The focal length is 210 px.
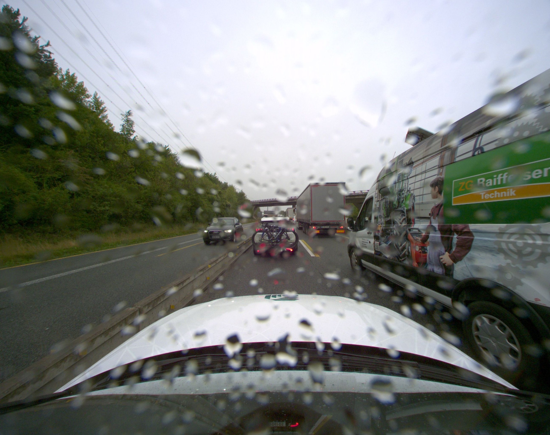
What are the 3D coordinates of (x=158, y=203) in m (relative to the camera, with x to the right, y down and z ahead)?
(-12.87, -1.35, 21.93)

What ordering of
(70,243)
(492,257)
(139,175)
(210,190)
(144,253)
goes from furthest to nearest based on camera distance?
(210,190) → (139,175) → (70,243) → (144,253) → (492,257)

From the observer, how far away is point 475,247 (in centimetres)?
211

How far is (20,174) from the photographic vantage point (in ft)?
32.2

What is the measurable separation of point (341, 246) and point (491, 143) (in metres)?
8.91

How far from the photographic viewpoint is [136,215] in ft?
61.2

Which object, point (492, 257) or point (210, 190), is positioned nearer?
point (492, 257)

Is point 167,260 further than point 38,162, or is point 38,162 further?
point 38,162

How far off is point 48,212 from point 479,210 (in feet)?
58.3

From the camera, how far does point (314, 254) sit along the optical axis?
8281 millimetres

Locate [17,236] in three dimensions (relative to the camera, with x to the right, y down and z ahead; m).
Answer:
(-12.78, 0.96, 10.06)

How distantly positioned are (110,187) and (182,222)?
9694 millimetres

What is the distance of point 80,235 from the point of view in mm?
12800

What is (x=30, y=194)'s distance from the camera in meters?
10.3

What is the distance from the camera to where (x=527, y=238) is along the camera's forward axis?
5.50 ft

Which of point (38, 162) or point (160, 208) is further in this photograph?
point (160, 208)

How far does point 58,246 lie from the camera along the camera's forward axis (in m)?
10.2

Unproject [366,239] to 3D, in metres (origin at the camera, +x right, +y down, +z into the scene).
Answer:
(2.10, 0.55, 4.96)

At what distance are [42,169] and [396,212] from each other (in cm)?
1914

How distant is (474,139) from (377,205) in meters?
2.21

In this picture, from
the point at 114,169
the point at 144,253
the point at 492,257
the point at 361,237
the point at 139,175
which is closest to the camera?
the point at 492,257

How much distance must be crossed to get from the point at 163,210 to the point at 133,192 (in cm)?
394

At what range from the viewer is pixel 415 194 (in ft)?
10.0
